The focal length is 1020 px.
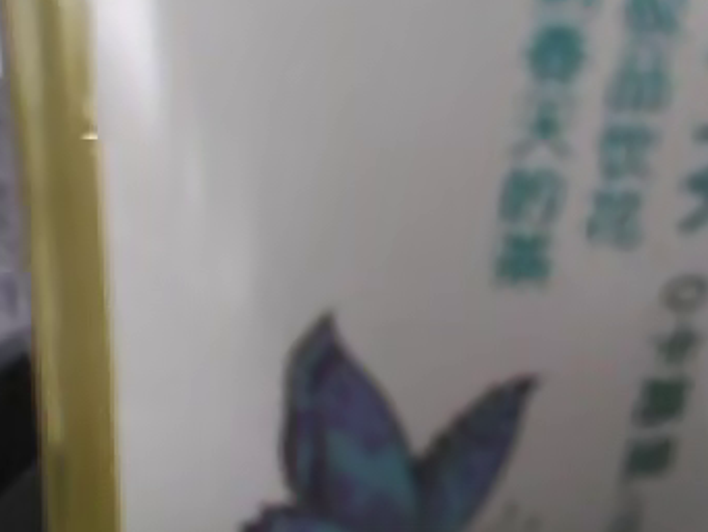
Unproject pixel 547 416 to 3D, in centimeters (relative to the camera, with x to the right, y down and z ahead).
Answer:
(1.1, 0.9, 6.1)

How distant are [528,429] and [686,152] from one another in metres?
0.019

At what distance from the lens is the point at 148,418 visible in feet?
0.203

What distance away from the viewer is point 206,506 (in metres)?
0.063

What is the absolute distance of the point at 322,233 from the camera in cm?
5.6

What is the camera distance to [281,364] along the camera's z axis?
5.9 cm

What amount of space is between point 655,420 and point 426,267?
18 millimetres

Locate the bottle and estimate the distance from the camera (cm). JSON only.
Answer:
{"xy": [466, 219], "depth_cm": 5.5}

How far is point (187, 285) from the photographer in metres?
0.058

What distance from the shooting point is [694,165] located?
5.5 cm

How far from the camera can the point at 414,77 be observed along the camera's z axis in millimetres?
52

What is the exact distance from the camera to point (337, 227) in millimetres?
55

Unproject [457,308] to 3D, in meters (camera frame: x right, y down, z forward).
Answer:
(0.006, 0.002, 0.057)

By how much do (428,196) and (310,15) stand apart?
0.011 m

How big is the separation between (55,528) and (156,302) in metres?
0.037
